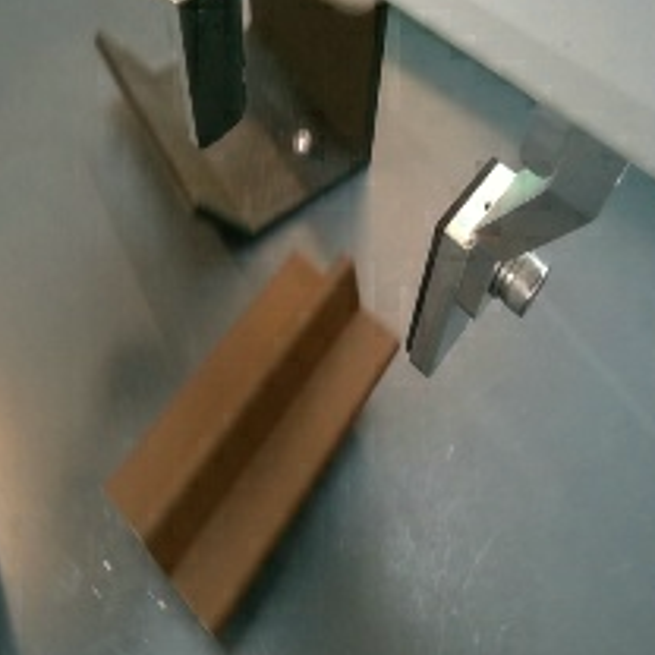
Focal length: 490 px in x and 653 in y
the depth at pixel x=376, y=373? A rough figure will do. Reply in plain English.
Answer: The camera is separated from pixel x=376, y=373 by 181 millimeters.
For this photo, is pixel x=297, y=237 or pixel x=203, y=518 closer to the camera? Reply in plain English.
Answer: Weighing pixel x=297, y=237 against pixel x=203, y=518 for camera distance, the nearer is pixel x=203, y=518.
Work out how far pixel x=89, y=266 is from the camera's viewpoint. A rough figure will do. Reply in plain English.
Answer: Pixel x=89, y=266 is at a depth of 238 millimeters.
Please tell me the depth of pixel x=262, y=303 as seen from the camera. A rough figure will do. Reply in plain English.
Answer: The camera sees pixel x=262, y=303 at a depth of 191 millimeters.
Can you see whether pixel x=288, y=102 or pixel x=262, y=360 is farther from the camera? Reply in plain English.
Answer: Of pixel x=288, y=102 and pixel x=262, y=360, the more distant from the viewpoint is pixel x=288, y=102.
